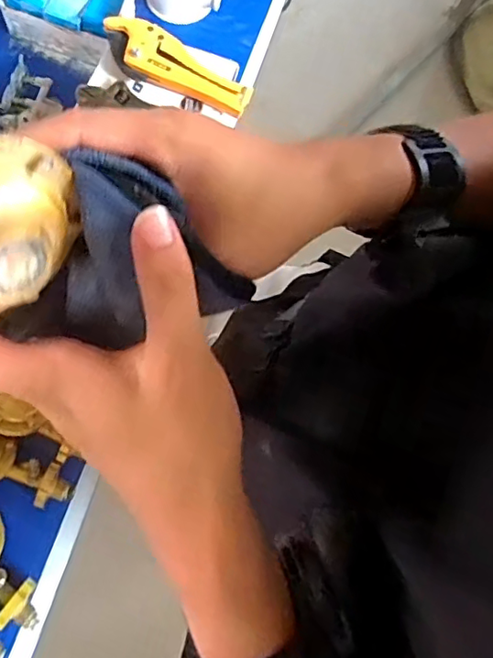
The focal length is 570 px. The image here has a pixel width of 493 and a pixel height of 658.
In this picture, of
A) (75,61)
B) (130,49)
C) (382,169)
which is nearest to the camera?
(382,169)

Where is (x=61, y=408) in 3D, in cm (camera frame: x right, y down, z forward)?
(-7.9, 3.2, 24.4)

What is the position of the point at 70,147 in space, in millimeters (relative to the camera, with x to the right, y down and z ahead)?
(-75, -77, 224)

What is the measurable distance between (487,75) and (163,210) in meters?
1.968

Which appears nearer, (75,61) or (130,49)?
(130,49)

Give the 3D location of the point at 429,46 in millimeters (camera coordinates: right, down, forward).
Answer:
(655, -1017, 1969)

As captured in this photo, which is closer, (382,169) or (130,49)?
(382,169)

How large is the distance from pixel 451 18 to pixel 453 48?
0.598 feet

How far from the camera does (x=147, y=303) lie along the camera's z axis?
21.9 cm

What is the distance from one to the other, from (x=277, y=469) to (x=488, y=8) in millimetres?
2047

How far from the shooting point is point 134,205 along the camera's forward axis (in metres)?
0.228

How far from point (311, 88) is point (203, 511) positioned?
6.379ft

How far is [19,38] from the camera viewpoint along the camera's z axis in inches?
31.60

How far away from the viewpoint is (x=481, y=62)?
183.0 cm

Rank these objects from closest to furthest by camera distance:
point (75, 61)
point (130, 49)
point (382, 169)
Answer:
point (382, 169), point (130, 49), point (75, 61)

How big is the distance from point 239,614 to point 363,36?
2033mm

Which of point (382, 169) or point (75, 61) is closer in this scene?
point (382, 169)

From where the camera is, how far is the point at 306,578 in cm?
30.7

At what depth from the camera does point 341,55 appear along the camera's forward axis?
1.907m

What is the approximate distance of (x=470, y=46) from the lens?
1834 mm

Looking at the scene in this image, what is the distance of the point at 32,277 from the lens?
0.693 feet

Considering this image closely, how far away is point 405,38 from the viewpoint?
1930 mm

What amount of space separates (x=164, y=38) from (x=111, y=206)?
58.4 cm
